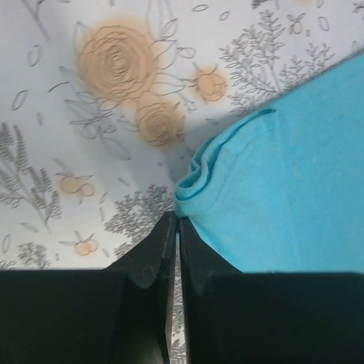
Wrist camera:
The range from the camera to the point at column 196, row 97 is 0.185 m.
The distance from the camera to the point at column 144, row 32 comes out to 0.164 m.
Measured from the camera, the teal t-shirt @ column 320, row 167 is 0.227 m away.
In camera coordinates, the point at column 191, row 158 has a depth of 0.199 m.
Looking through the camera, the point at column 222, row 52 is about 0.178 m away.
From the teal t-shirt @ column 320, row 167 to the point at column 289, row 109 it is 0.055 m.
